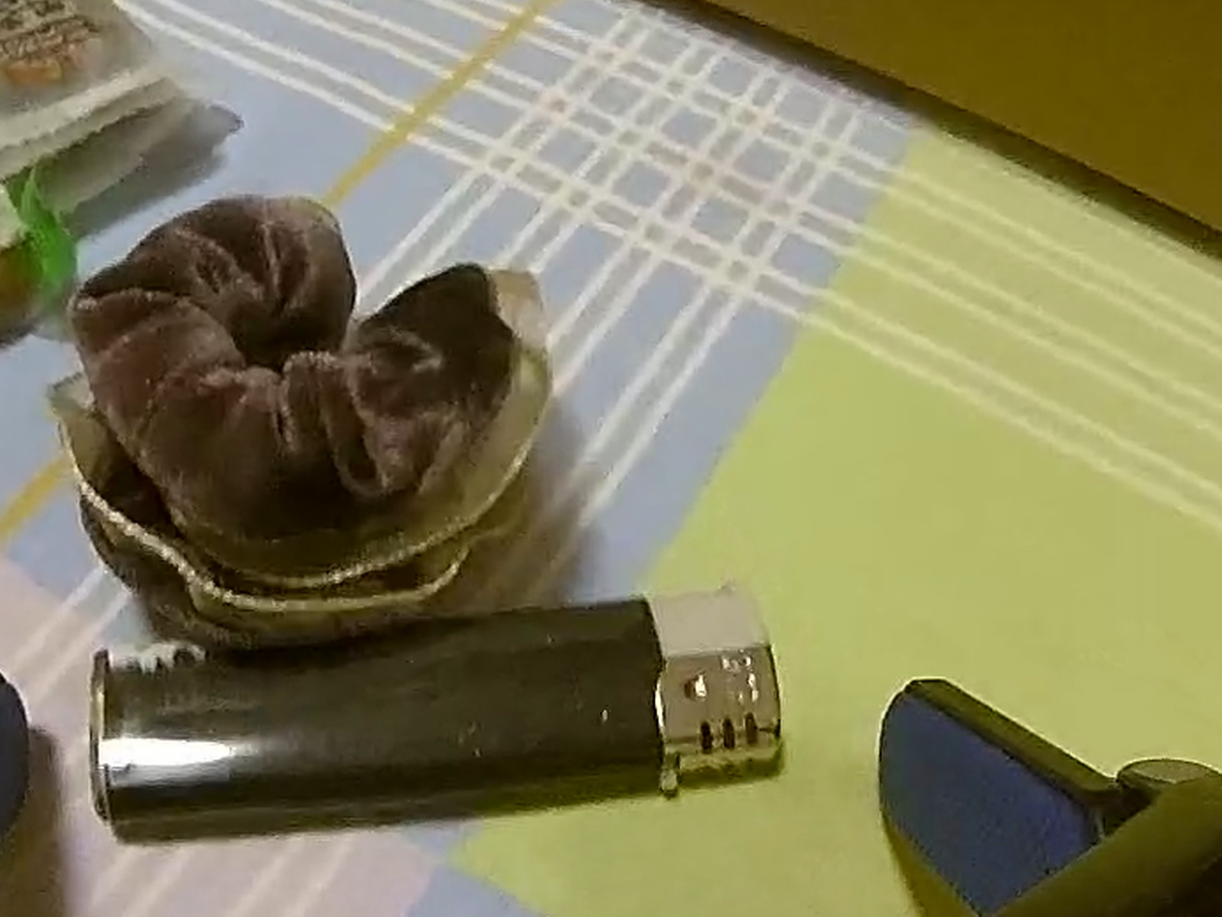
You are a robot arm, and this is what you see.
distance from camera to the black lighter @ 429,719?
148 mm
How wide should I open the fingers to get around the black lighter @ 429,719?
23 mm
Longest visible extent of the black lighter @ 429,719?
81 mm
